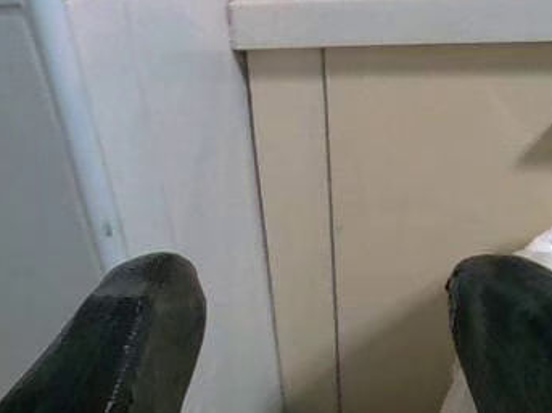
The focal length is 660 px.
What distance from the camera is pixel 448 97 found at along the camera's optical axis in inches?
18.52

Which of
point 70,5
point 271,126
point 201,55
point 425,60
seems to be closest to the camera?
point 70,5

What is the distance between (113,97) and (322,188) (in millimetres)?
257

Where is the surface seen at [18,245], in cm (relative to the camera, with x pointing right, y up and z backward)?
(-12.5, -1.9, -31.5)

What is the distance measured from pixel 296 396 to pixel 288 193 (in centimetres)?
22.8

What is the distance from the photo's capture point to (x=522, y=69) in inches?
17.67

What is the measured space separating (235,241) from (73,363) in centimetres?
42.6

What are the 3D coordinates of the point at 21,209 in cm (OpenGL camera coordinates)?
(-11.8, -0.2, -30.3)

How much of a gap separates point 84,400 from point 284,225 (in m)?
0.490

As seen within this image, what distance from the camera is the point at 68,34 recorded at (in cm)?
26.2

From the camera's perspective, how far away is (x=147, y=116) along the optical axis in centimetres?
33.6

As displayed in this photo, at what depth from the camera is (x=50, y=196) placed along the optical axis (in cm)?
29.7

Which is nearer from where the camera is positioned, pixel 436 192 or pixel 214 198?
pixel 214 198

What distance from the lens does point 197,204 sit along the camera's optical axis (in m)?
0.417

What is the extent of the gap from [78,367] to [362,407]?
608mm

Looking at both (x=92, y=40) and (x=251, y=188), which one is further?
(x=251, y=188)

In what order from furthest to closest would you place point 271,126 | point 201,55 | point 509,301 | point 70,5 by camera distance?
point 271,126, point 201,55, point 70,5, point 509,301

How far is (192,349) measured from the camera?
0.329 feet

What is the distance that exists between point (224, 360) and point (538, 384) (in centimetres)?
42.5

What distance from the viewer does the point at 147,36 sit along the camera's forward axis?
0.333 m

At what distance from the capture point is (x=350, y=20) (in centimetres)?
44.6

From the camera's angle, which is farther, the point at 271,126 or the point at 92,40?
the point at 271,126

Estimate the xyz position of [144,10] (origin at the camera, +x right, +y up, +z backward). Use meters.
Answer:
(-0.066, 0.098, -0.327)
